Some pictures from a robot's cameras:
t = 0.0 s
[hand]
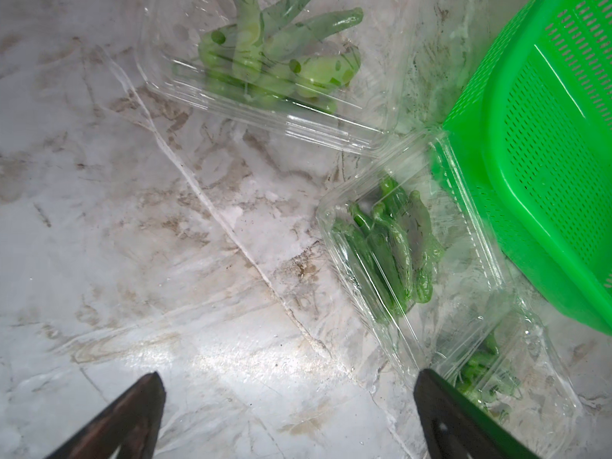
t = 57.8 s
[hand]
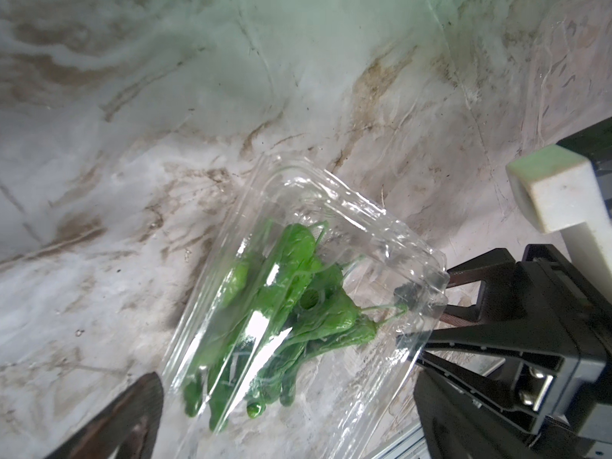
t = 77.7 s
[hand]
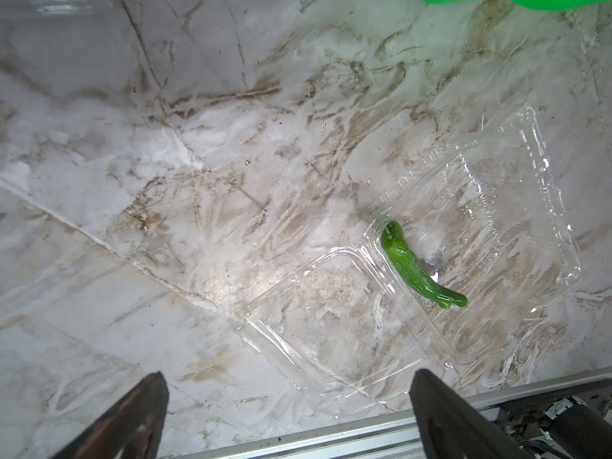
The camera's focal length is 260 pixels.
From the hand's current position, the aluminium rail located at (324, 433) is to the right.
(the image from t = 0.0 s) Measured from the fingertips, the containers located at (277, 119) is 19.6 cm away.
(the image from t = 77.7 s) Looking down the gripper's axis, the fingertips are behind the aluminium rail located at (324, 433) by 11.0 cm.
